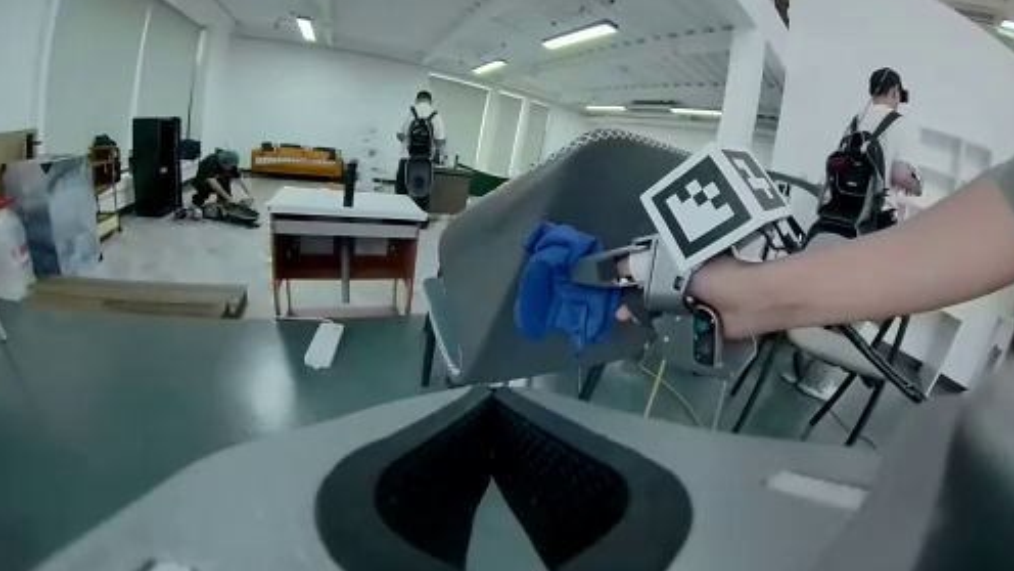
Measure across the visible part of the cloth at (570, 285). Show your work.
True span ≈ 10.8 cm
Edges: (522, 276), (622, 295)
Span in the image = √((622 − 522)² + (295 − 276)²) = 102 px
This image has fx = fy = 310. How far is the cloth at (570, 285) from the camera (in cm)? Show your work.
Distance = focal length × true span / span in the image = 310 × 10.8 / 102 = 32.8 cm
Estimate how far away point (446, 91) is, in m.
4.956
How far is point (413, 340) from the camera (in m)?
1.196
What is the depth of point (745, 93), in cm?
200.8
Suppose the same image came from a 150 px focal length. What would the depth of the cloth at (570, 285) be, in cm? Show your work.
Distance = focal length × true span / span in the image = 150 × 10.8 / 102 = 15.9 cm
